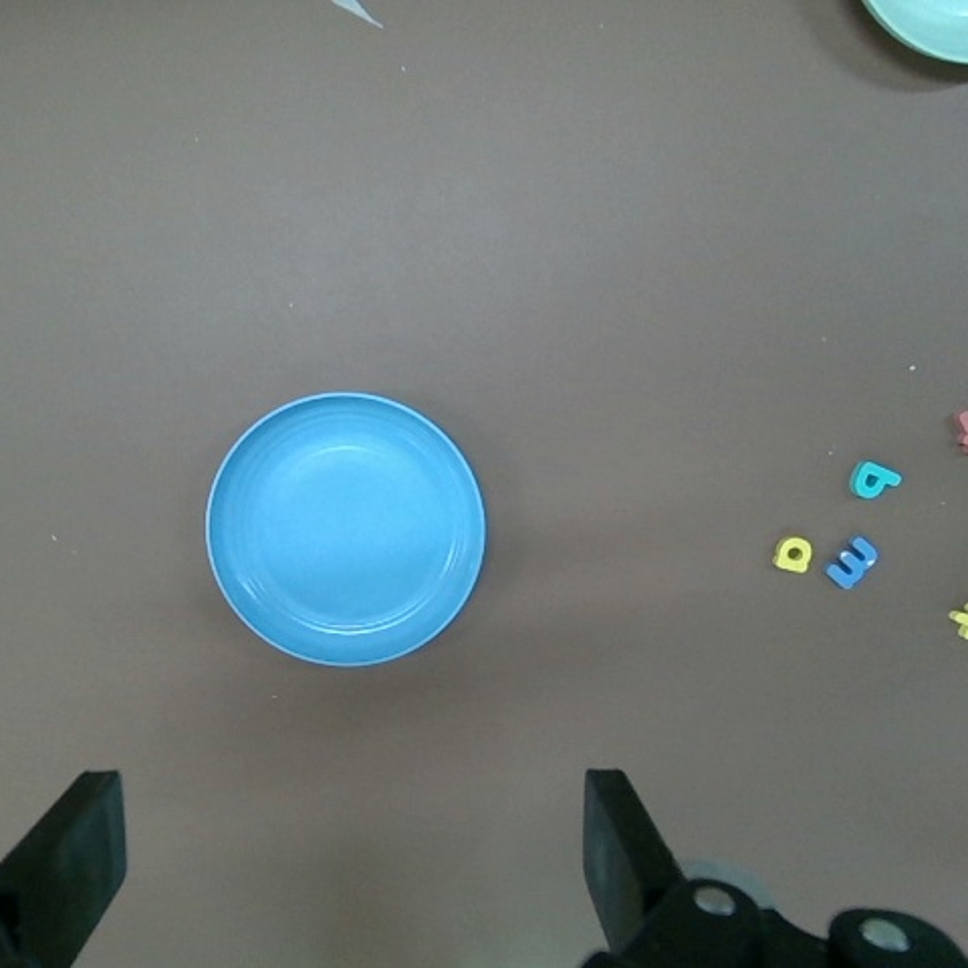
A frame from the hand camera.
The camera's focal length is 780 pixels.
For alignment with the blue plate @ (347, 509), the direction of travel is left.
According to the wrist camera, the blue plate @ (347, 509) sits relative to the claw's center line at 0.014 metres up.
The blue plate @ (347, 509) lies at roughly 0.571 metres from the camera.
